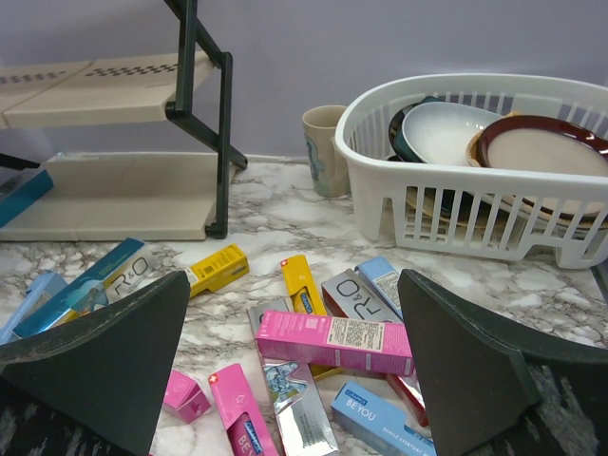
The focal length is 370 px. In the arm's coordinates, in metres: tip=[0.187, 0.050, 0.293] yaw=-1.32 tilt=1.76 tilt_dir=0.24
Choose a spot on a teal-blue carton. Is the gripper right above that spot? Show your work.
Teal-blue carton: at (366, 415)
Spot straight below the gripper: below the picture
Gap right in the picture ≈ 0.037 m
Gap up in the picture ≈ 0.057 m
Picture right, in the arm's axes = (cos(yaw), sin(yaw)) = (cos(-1.32), sin(-1.32)) = (0.248, -0.969)
Picture up, in the arm's axes = (-sin(yaw), cos(yaw)) = (0.969, 0.248)
Move = gap right × picture right + gap up × picture up = 0.037 × (0.248, -0.969) + 0.057 × (0.969, 0.248) = (0.064, -0.022) m
Target = tip + move = (0.187, 0.050) + (0.064, -0.022) = (0.251, 0.028) m
Distance to move = √(0.064² + (-0.022)²) = 0.068 m
Lined up (within 0.02 m)? 0.068 ≥ 0.02, so no
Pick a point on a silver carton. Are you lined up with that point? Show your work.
Silver carton: at (290, 384)
Spot straight below the gripper: below the picture
Gap right in the picture ≈ -0.035 m
Gap up in the picture ≈ 0.090 m
Picture right, in the arm's axes = (cos(yaw), sin(yaw)) = (cos(-1.32), sin(-1.32)) = (0.248, -0.969)
Picture up, in the arm's axes = (-sin(yaw), cos(yaw)) = (0.969, 0.248)
Move = gap right × picture right + gap up × picture up = -0.035 × (0.248, -0.969) + 0.090 × (0.969, 0.248) = (0.079, 0.056) m
Target = tip + move = (0.187, 0.050) + (0.079, 0.056) = (0.266, 0.106) m
Distance to move = √(0.079² + 0.056²) = 0.097 m
Lined up (within 0.02 m)? 0.097 ≥ 0.02, so no
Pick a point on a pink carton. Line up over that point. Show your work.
Pink carton: at (315, 339)
Spot straight below the gripper: below the picture
Gap right in the picture ≈ -0.005 m
Gap up in the picture ≈ 0.118 m
Picture right, in the arm's axes = (cos(yaw), sin(yaw)) = (cos(-1.32), sin(-1.32)) = (0.248, -0.969)
Picture up, in the arm's axes = (-sin(yaw), cos(yaw)) = (0.969, 0.248)
Move = gap right × picture right + gap up × picture up = -0.005 × (0.248, -0.969) + 0.118 × (0.969, 0.248) = (0.113, 0.034) m
Target = tip + move = (0.187, 0.050) + (0.113, 0.034) = (0.300, 0.084) m
Distance to move = √(0.113² + 0.034²) = 0.118 m
Lined up already (within 0.02 m)? 0.118 ≥ 0.02, so no
